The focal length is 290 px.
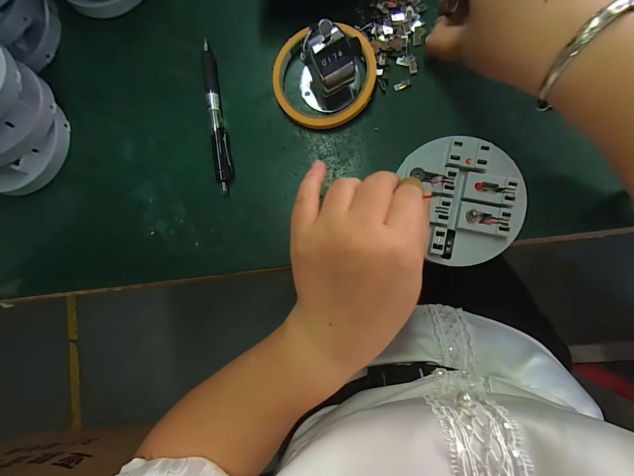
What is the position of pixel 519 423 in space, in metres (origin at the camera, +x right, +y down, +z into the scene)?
(0.116, 0.106, 0.169)

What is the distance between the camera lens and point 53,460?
74.5 cm

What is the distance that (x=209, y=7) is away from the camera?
0.912ft

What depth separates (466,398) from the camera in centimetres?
19.0

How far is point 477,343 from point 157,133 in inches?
14.92

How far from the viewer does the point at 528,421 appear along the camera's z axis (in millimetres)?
169

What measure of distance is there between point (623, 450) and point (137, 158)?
0.404 metres

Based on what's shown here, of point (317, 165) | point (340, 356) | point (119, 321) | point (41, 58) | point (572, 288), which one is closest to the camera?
point (340, 356)

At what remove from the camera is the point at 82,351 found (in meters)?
1.144

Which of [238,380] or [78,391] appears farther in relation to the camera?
[78,391]

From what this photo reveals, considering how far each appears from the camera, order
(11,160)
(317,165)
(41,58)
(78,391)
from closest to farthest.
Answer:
(317,165)
(11,160)
(41,58)
(78,391)

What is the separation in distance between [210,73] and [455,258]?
274mm

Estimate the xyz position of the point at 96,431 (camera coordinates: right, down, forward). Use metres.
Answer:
(-0.864, 0.758, 1.152)

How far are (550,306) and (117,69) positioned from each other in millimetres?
1239

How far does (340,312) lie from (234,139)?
19.2cm

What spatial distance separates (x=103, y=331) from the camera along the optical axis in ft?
3.948

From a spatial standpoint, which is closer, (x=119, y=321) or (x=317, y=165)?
(x=317, y=165)

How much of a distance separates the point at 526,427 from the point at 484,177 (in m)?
0.168

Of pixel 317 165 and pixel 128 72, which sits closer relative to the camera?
pixel 317 165

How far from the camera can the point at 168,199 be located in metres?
0.275

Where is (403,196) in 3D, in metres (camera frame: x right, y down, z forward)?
(0.054, -0.026, 0.183)

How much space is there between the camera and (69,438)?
3.541ft

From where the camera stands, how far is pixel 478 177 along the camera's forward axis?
231 millimetres
